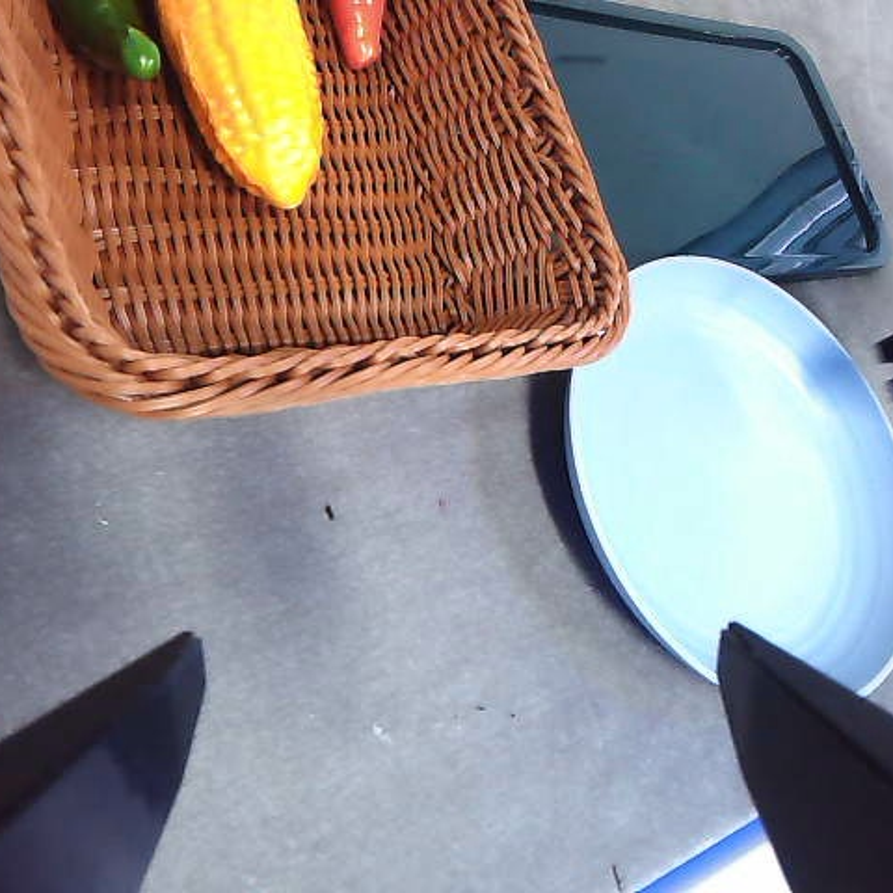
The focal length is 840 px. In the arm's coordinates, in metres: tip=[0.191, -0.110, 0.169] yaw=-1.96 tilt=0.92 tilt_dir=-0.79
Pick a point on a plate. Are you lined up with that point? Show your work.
Plate: pixel (748, 467)
Spot straight below the gripper: (229, 765)
Offset right in the image ≈ 0.225 m
Offset up in the image ≈ 0.141 m
Image right, in the arm's axes = (cos(yaw), sin(yaw)) = (cos(-1.96), sin(-1.96)) = (-0.379, -0.925)
Image up, in the arm's axes = (-sin(yaw), cos(yaw)) = (0.925, -0.379)
Move = offset right × image right + offset up × image up = 0.225 × (-0.379, -0.925) + 0.141 × (0.925, -0.379) = (0.045, -0.262) m
New position = tip + move = (0.191, -0.110) + (0.045, -0.262) = (0.236, -0.372) m
Distance to move = √(0.045² + (-0.262)²) = 0.266 m
Lined up (within 0.02 m)? 0.266 ≥ 0.02, so no
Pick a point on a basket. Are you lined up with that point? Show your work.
Basket: pixel (320, 365)
Spot straight below the gripper: (229, 765)
Offset right in the image ≈ -0.003 m
Offset up in the image ≈ 0.095 m
Image right, in the arm's axes = (cos(yaw), sin(yaw)) = (cos(-1.96), sin(-1.96)) = (-0.379, -0.925)
Image up, in the arm's axes = (-sin(yaw), cos(yaw)) = (0.925, -0.379)
Move = offset right × image right + offset up × image up = -0.003 × (-0.379, -0.925) + 0.095 × (0.925, -0.379) = (0.089, -0.033) m
New position = tip + move = (0.191, -0.110) + (0.089, -0.033) = (0.280, -0.143) m
Distance to move = √(0.089² + (-0.033)²) = 0.095 m
Lined up (within 0.02 m)? 0.095 ≥ 0.02, so no
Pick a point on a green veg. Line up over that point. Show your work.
Green veg: pixel (106, 28)
Spot straight below the gripper: (229, 765)
Offset right in the image ≈ -0.074 m
Offset up in the image ≈ 0.201 m
Image right, in the arm's axes = (cos(yaw), sin(yaw)) = (cos(-1.96), sin(-1.96)) = (-0.379, -0.925)
Image up, in the arm's axes = (-sin(yaw), cos(yaw)) = (0.925, -0.379)
Move = offset right × image right + offset up × image up = -0.074 × (-0.379, -0.925) + 0.201 × (0.925, -0.379) = (0.214, -0.008) m
New position = tip + move = (0.191, -0.110) + (0.214, -0.008) = (0.405, -0.118) m
Distance to move = √(0.214² + (-0.008)²) = 0.214 m
Already lined up (within 0.02 m)? 0.214 ≥ 0.02, so no
